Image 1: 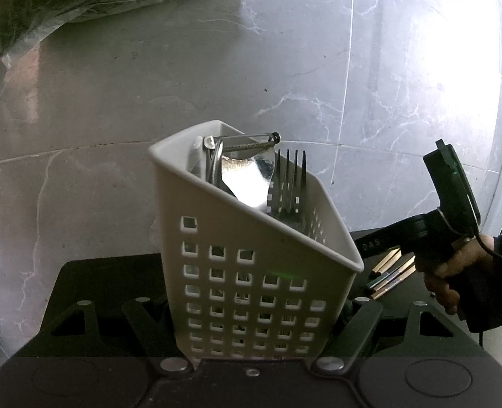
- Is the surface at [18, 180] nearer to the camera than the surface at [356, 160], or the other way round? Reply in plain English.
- That would be the surface at [18, 180].
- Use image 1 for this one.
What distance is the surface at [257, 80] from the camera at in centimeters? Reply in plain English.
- About 29 centimeters from the camera.
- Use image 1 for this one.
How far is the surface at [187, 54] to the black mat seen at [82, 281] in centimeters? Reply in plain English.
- Somewhere around 29 centimeters.
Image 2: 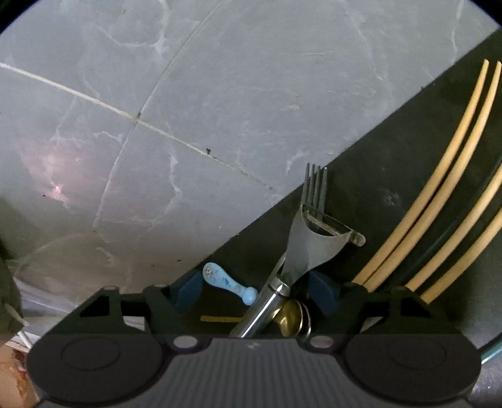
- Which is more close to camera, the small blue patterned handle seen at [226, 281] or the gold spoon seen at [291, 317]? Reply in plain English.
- The closer one is the gold spoon.
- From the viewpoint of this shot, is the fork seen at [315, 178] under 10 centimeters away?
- no
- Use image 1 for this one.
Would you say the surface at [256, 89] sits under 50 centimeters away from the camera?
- yes
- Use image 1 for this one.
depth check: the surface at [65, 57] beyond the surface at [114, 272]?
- no
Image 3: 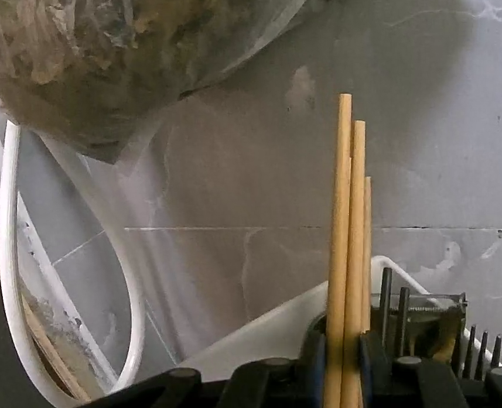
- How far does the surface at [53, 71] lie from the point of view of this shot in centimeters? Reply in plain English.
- 19 centimeters from the camera.
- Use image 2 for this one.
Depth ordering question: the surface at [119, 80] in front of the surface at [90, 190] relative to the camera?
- yes
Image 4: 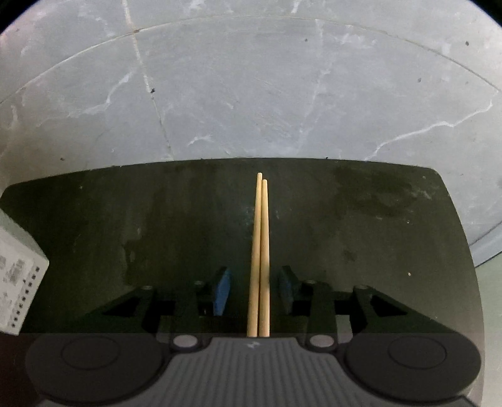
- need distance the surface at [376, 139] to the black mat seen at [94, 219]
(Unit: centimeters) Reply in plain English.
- 30 centimeters or so.
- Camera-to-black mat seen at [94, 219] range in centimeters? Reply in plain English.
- 20 centimeters.
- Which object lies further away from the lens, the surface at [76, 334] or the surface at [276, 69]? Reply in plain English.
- Farther: the surface at [276, 69]
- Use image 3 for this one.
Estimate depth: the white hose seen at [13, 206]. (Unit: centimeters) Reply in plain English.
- That's 37 centimeters.
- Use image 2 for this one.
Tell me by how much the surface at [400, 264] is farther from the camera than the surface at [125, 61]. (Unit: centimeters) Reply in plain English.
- Just about 3 centimeters.
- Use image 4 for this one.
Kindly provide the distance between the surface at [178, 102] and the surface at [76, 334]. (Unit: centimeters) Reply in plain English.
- About 18 centimeters, straight-line.
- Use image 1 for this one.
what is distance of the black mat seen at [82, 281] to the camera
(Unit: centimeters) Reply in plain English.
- It's about 26 centimeters away.
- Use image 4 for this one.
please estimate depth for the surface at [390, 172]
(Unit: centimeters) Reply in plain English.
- 23 centimeters.
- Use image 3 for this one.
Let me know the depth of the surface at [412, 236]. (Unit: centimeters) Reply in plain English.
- Close to 28 centimeters.
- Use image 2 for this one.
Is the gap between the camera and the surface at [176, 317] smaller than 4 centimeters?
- no
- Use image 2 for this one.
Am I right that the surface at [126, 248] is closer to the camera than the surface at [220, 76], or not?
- no
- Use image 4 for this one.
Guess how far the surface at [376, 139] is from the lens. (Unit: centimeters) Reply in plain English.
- 21 centimeters.
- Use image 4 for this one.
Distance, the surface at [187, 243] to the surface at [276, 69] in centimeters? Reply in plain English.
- Close to 16 centimeters.
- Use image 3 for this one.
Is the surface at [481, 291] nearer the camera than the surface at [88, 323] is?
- yes
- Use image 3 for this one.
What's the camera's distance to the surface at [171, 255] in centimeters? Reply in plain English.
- The depth is 46 centimeters.
